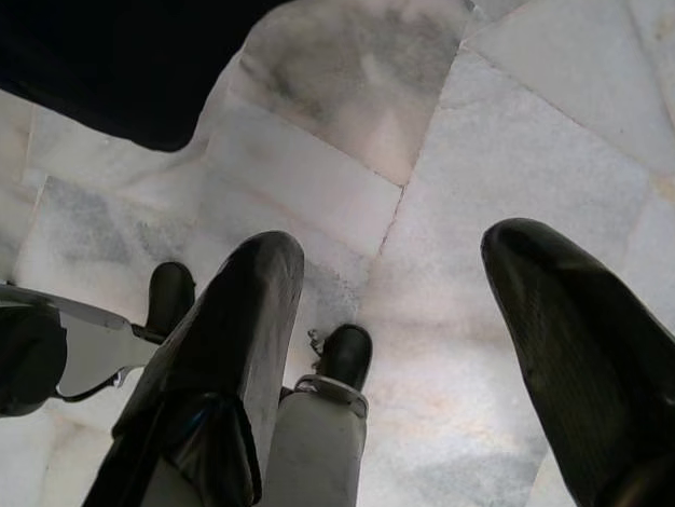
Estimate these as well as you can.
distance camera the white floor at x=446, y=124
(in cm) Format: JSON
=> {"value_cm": 63.9}
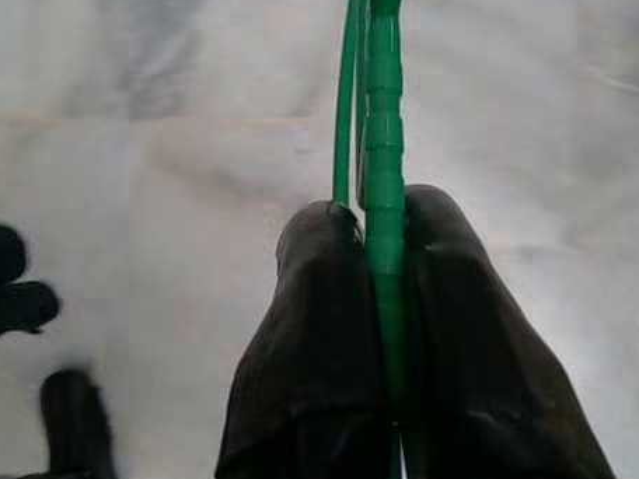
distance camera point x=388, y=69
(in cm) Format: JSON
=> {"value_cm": 8.4}
